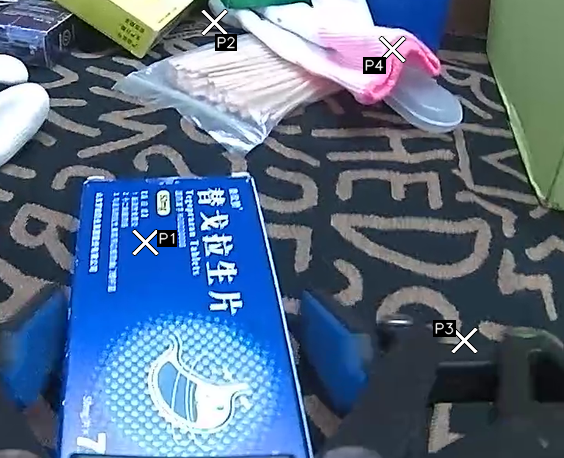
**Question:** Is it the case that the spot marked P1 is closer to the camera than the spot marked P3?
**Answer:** yes

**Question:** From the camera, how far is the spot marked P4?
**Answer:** 0.240m

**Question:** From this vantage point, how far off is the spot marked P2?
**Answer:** 0.325m

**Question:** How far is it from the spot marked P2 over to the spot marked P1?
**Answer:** 0.217m

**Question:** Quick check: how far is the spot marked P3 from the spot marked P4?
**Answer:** 0.130m

